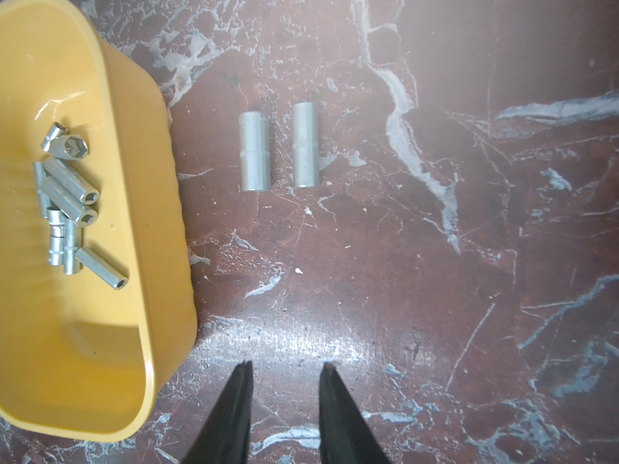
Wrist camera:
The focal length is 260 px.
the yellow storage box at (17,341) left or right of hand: Left.
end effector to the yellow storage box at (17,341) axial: 8.5 centimetres.
